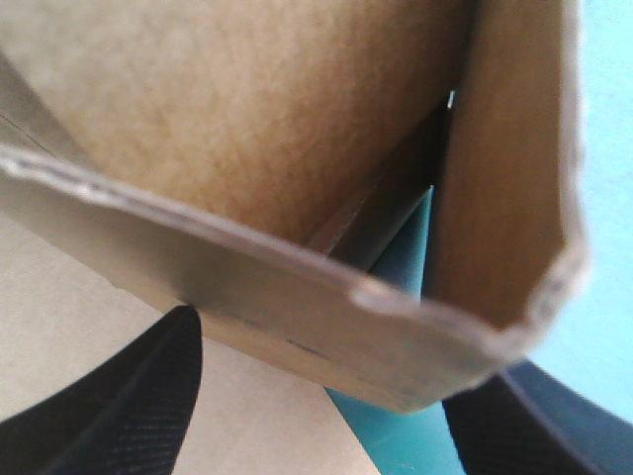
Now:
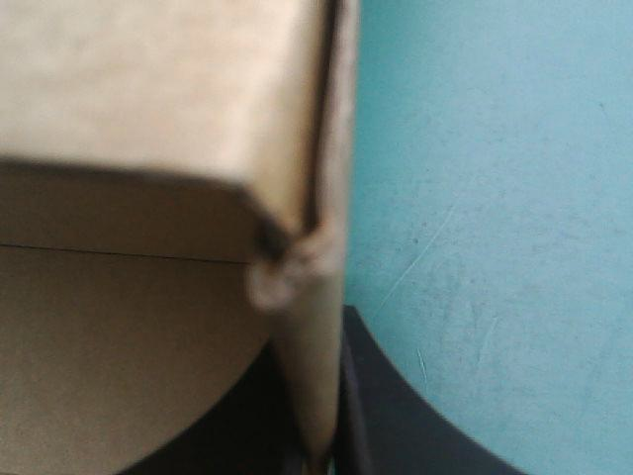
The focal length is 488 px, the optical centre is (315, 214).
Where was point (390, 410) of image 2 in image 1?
on the gripper
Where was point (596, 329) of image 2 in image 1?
out of view
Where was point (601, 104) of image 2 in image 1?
out of view
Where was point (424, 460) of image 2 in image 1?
on the gripper
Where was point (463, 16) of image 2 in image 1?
out of view
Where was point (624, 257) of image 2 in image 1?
out of view
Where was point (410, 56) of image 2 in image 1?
out of view
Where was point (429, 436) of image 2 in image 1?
on the gripper
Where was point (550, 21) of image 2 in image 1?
out of view
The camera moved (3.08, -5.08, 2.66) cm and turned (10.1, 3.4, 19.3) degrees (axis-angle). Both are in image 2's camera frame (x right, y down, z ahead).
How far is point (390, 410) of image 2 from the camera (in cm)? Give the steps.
In image 1: it moves with the camera, so can't triangulate
Depth by eye ≈ 7.6 cm
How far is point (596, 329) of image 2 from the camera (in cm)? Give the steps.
In image 1: out of view, so can't triangulate
Depth by eye ≈ 19.8 cm
